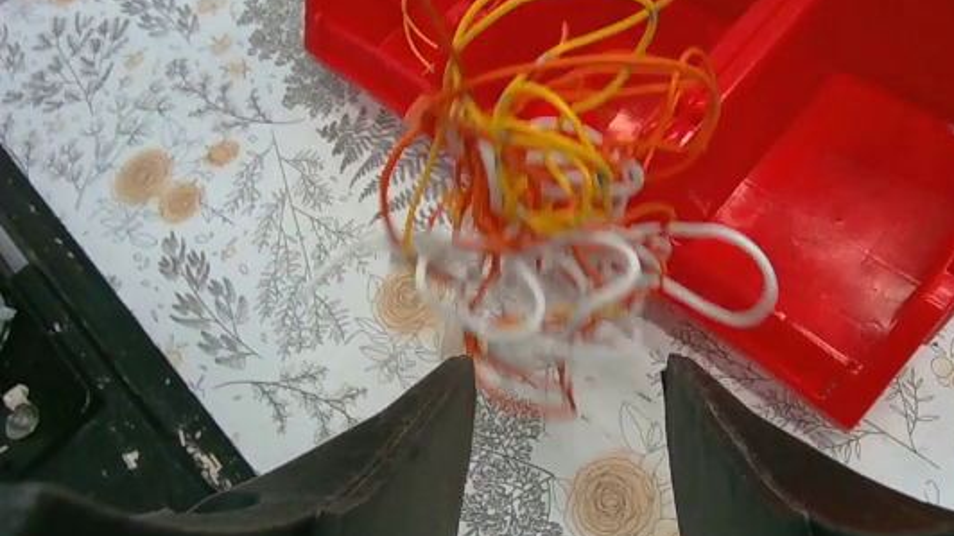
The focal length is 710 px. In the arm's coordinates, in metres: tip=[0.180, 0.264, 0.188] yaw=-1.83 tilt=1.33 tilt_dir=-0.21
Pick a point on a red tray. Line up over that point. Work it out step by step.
Red tray: at (906, 90)
Spot straight below the gripper: (656, 501)
Gap right in the image ≈ 0.136 m
Gap up in the image ≈ 0.190 m
Image right, in the arm's axes = (cos(yaw), sin(yaw)) = (cos(-1.83), sin(-1.83)) = (-0.256, -0.967)
Image up, in the arm's axes = (-sin(yaw), cos(yaw)) = (0.967, -0.256)
Move = gap right * image right + gap up * image up = 0.136 * (-0.256, -0.967) + 0.190 * (0.967, -0.256) = (0.149, -0.180) m
Goal = tip + move = (0.180, 0.264) + (0.149, -0.180) = (0.329, 0.084) m
Length of the move = sqrt(0.149^2 + (-0.180)^2) = 0.234 m
Already lined up (within 0.02 m)? 0.234 >= 0.02, so no
